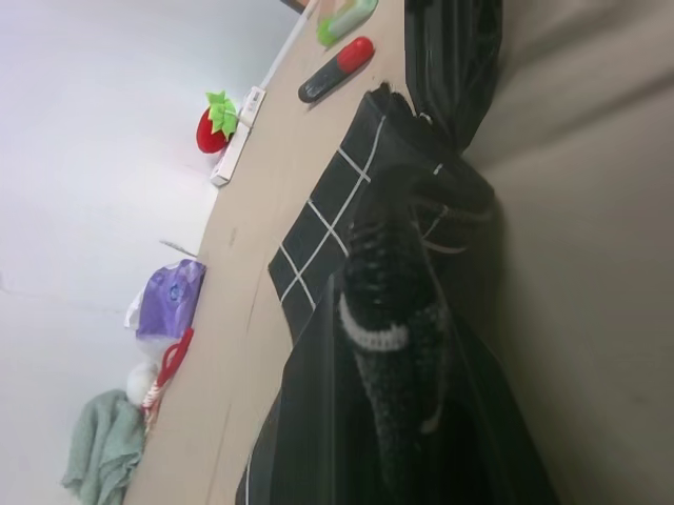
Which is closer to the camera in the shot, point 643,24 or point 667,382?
point 667,382

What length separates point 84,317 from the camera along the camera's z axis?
23.37 inches

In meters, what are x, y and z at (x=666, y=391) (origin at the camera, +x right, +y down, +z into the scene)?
(0.060, 0.025, 0.074)

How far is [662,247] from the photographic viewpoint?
85 mm

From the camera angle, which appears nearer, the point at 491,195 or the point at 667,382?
the point at 667,382

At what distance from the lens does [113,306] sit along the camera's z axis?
61.9cm

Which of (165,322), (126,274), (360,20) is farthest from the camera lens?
(126,274)

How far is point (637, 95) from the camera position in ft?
0.339

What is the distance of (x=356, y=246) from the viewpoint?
0.207ft

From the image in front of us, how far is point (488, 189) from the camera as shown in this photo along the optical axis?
12.6 centimetres

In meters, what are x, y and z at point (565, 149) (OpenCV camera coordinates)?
(0.066, -0.030, 0.117)

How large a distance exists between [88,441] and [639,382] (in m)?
0.600

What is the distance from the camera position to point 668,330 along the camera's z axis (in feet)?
0.255

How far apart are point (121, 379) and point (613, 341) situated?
0.641m

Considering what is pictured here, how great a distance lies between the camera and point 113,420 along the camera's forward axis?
519 millimetres

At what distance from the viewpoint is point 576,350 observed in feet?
0.298

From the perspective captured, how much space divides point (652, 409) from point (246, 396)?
0.236m

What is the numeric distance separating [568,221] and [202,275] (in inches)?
20.86

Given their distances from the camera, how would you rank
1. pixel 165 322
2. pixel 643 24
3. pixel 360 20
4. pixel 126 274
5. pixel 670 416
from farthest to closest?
pixel 126 274 > pixel 165 322 > pixel 360 20 > pixel 643 24 > pixel 670 416

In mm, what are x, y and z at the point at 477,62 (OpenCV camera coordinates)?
(47, -63, 135)

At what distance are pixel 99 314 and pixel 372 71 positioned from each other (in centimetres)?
53.2

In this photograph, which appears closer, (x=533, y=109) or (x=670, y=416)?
(x=670, y=416)

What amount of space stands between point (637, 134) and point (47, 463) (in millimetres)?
665
